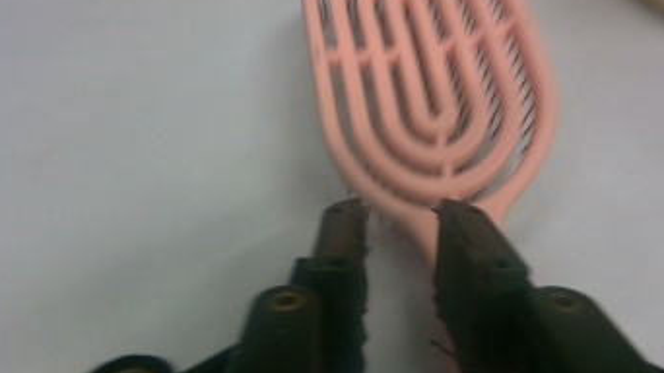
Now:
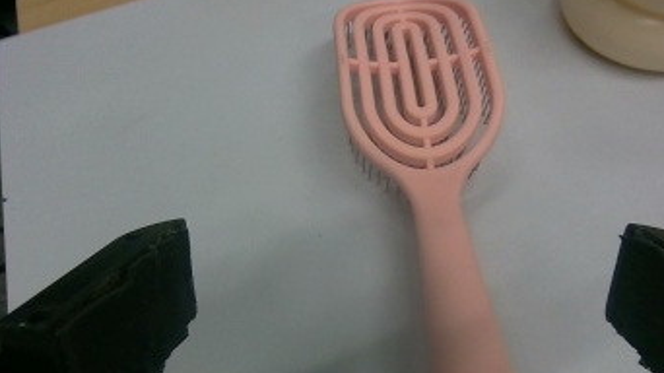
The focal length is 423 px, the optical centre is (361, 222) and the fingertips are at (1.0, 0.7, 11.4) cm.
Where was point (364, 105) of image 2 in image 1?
[353, 121]
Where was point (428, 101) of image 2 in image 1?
[444, 107]
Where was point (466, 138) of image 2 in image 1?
[504, 159]
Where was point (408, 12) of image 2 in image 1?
out of view
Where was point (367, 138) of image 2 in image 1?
[362, 171]
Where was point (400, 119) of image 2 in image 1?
[407, 137]
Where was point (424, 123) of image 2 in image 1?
[441, 140]
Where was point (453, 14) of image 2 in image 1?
out of view
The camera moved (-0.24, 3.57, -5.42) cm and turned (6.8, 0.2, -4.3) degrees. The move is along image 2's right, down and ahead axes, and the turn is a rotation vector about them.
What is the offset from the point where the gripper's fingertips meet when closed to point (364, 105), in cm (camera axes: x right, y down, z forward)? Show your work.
In image 1: (353, 121)
Lens distortion: small
Without the rotation = (353, 121) rotated by (-6.8, -0.2, 4.3) degrees = (357, 172)
Parallax in y = 172 - 105 = 67 px
Pixels from centre = 172 - 222 = -50 px
Depth = (focal length * move down - pixels from centre * move ahead) / parallax = (423 * 3.57 - (-50) * (-5.42)) / 67 = (1510.11 - 271) / 67 = 1239.11 / 67 = 18.5 cm
Right of the camera = (x - centre x) * depth / focal length = (364 - 361) * 18.5 / 423 = 0.1 cm
Down from the camera = (y - centre y) * depth / focal length = (105 - 222) * 18.5 / 423 = -5.1 cm
Offset = (right, down, depth) - fingertips = (0.1, -5.1, 18.5) - (1.0, 0.7, 11.4) = (-0.9, -5.8, 7.1) cm
Would closing now pinch that exact spot? no
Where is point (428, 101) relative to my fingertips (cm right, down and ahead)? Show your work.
In image 1: (444, 107)
Lens distortion: small
Without the rotation = (444, 107) rotated by (-6.8, -0.2, 4.3) degrees = (447, 166)
Parallax in y = 166 - 101 = 65 px
Pixels from centre = 166 - 222 = -56 px
Depth = (focal length * move down - pixels from centre * move ahead) / parallax = (423 * 3.57 - (-56) * (-5.42)) / 65 = (1510.11 - 303.52) / 65 = 1206.59 / 65 = 18.6 cm
Right of the camera = (x - centre x) * depth / focal length = (428 - 361) * 18.6 / 423 = 2.9 cm
Down from the camera = (y - centre y) * depth / focal length = (101 - 222) * 18.6 / 423 = -5.3 cm
Offset = (right, down, depth) - fingertips = (2.9, -5.3, 18.6) - (1.0, 0.7, 11.4) = (1.9, -6.0, 7.2) cm
Would closing now pinch that exact spot? no
